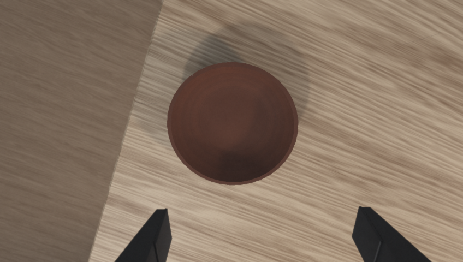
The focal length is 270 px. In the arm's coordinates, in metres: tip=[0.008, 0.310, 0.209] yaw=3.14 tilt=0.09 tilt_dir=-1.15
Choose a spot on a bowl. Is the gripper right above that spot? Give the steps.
Bowl: at (232, 123)
Where the gripper would land: (252, 121)
Gap right in the picture ≈ -0.017 m
Gap up in the picture ≈ -0.002 m
Picture right, in the arm's axes = (cos(yaw), sin(yaw)) = (cos(3.14), sin(3.14)) = (-1.000, 0.002)
Picture up, in the arm's axes = (-sin(yaw), cos(yaw)) = (-0.002, -1.000)
Move = gap right × picture right + gap up × picture up = -0.017 × (-1.000, 0.002) + (-0.002) × (-0.002, -1.000) = (0.017, 0.002) m
Goal = tip + move = (0.008, 0.310) + (0.017, 0.002) = (0.025, 0.312) m
Distance to move = √(0.017² + 0.002²) = 0.017 m
Lined up (within 0.02 m)? 0.017 < 0.02, so yes
